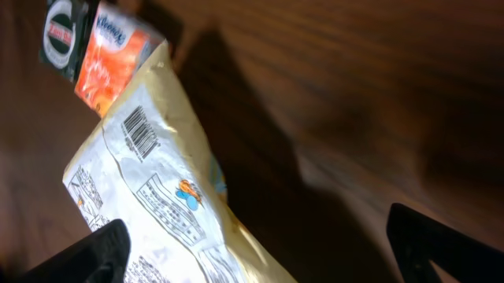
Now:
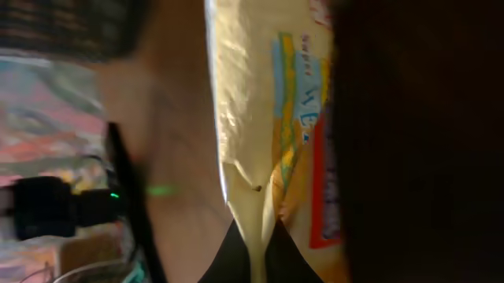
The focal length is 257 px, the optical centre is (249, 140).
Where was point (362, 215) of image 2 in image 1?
hidden
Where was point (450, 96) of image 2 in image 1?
[243, 144]
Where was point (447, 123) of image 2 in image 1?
[247, 166]
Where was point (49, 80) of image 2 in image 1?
out of view
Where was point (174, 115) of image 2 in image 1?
[37, 198]
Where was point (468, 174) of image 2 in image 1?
[270, 204]
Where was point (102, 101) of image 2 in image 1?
out of view
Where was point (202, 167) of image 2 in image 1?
hidden
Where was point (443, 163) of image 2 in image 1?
[254, 199]
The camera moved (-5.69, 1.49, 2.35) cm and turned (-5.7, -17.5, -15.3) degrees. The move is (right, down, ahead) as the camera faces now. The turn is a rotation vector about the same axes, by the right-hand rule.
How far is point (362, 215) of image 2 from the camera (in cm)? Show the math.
Same point in image 1: hidden, so can't triangulate
Depth ~ 15.9 cm
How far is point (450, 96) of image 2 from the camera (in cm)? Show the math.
Same point in image 1: (243, 144)
Lens distortion: small
Corrected for the turn = (243, 144) rotated by (5.7, 17.5, 15.3) degrees = (325, 127)
Disparity in x = 325 - 450 = -125 px
Pixels from centre = 325 - 249 = 76 px
Depth = (focal length * move right - pixels from centre * move ahead) / disparity = (257 * (-5.69) - 76 * 2.35) / (-125) = (-1462.33 - 178.6) / (-125) = -1640.93 / (-125) = 13.1 cm
